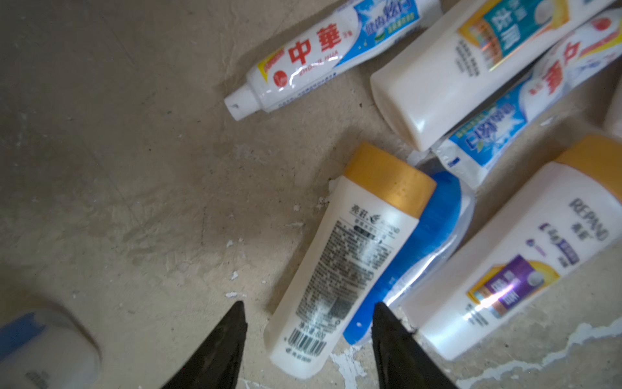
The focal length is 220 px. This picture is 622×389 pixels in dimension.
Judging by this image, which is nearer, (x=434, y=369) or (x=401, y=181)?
(x=434, y=369)

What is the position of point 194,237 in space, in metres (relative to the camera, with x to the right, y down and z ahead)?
(-0.069, 0.026, 0.132)

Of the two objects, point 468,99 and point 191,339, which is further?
point 191,339

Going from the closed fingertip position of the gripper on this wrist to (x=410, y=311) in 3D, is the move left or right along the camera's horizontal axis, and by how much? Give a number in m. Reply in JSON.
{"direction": "right", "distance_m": 0.054}

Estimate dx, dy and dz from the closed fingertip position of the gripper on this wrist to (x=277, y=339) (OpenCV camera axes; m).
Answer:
(-0.017, 0.023, 0.021)

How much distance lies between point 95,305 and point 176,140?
0.122 metres

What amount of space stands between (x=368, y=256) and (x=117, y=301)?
164 mm

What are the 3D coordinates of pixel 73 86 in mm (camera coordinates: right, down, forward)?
(-128, -54, 118)

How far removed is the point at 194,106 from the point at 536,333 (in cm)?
23.8

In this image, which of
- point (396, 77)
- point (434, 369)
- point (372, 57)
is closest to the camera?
point (434, 369)

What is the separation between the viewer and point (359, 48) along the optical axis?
0.097 metres

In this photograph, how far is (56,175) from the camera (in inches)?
5.06

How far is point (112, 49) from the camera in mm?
114

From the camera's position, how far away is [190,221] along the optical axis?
0.130 m

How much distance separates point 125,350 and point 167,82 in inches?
6.68

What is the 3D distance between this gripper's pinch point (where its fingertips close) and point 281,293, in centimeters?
4.6

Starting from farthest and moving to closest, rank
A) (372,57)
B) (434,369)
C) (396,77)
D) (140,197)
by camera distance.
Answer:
(140,197) > (372,57) > (396,77) > (434,369)

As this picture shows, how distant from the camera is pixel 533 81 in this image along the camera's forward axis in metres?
0.092

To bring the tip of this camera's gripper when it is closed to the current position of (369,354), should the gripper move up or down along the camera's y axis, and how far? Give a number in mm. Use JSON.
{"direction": "down", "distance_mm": 49}

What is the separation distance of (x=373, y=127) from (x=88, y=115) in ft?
0.513

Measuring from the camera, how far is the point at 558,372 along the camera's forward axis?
13.9 centimetres

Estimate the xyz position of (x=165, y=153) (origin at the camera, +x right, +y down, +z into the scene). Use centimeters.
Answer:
(-8.1, -2.1, 12.3)

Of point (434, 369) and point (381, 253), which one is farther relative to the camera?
point (381, 253)

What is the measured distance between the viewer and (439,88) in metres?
0.085

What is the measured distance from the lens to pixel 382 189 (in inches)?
3.89

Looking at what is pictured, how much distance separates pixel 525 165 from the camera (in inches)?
4.53

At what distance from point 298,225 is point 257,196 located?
28 millimetres
